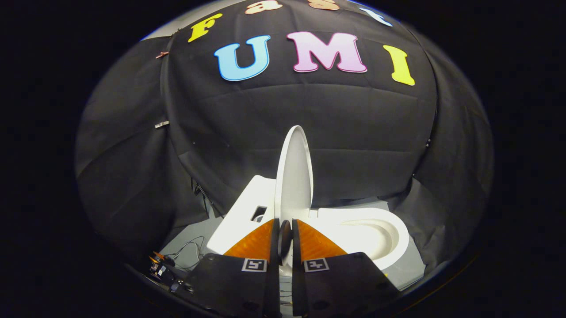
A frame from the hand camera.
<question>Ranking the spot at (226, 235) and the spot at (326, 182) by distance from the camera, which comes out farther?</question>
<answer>the spot at (326, 182)</answer>
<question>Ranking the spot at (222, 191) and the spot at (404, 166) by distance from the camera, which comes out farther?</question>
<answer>the spot at (222, 191)</answer>
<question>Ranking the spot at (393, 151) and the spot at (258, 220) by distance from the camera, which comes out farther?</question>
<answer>the spot at (393, 151)</answer>
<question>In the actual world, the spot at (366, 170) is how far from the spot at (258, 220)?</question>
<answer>77.9cm</answer>
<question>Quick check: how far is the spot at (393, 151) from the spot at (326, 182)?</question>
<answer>53.6cm</answer>
